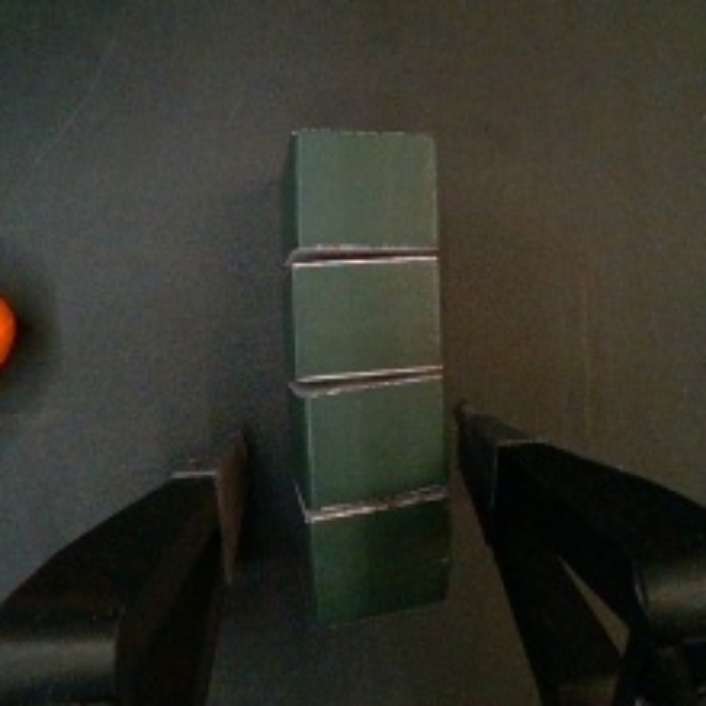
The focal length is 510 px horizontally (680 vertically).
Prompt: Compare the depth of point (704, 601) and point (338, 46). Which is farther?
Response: Point (338, 46)

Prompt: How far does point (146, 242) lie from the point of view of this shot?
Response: 0.156 metres

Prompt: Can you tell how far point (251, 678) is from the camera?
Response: 0.167 metres

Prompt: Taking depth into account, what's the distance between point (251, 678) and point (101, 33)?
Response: 0.161 metres

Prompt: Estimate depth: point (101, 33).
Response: 0.151 metres

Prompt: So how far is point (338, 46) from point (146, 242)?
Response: 0.078 metres

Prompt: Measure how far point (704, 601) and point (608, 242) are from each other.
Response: 0.135 metres

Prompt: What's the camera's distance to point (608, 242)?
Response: 0.187 metres

